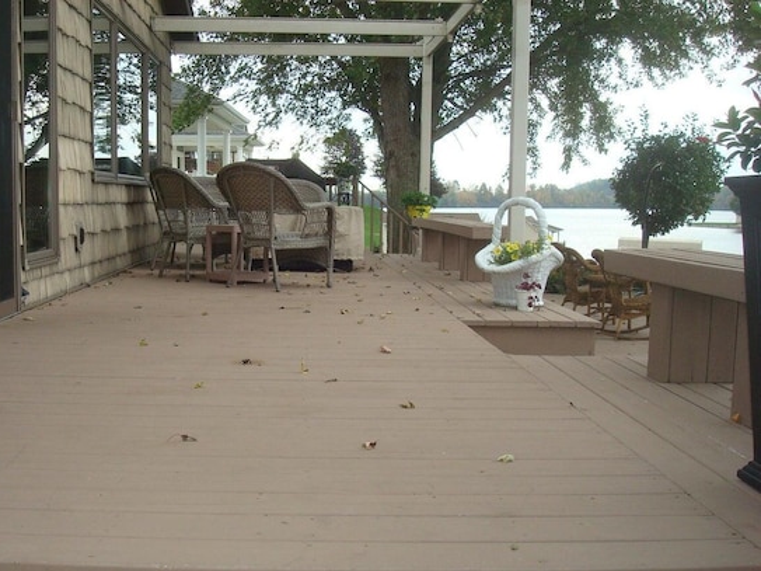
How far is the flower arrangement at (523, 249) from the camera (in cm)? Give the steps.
Endpoints: (491, 255), (545, 247)
True size ≈ 34.3 cm
Size in pixels = √((545 - 491)² + (255 - 247)²) = 55 px
Focal length ≈ 990 px
Depth = focal length · true size / size in pixels = 990 · 34.3 / 55 = 617.4 cm
